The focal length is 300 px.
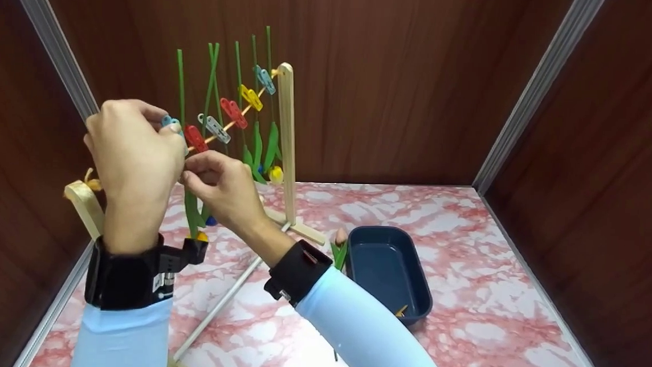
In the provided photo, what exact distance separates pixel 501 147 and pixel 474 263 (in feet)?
1.275

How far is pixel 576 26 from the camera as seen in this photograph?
0.733 m

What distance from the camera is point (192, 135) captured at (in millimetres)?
391

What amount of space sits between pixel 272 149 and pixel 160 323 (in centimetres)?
38.9

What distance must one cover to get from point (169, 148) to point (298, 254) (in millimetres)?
185

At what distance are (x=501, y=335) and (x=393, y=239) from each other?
301 millimetres

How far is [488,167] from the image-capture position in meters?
1.014

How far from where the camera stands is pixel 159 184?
10.45 inches

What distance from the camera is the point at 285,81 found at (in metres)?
0.536

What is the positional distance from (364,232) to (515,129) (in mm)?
555

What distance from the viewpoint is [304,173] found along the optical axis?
3.329ft

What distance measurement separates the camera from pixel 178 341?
0.596 metres

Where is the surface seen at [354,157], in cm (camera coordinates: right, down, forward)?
(9.1, -8.4, 98.2)

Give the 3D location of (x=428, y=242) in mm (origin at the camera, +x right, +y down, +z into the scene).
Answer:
(285, 163, 850)

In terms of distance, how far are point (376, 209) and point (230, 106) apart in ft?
1.979

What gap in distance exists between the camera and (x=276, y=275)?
36.5 centimetres

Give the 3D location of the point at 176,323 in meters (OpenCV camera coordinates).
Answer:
(-0.318, 0.299, 0.618)

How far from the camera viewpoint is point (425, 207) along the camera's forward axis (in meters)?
0.956
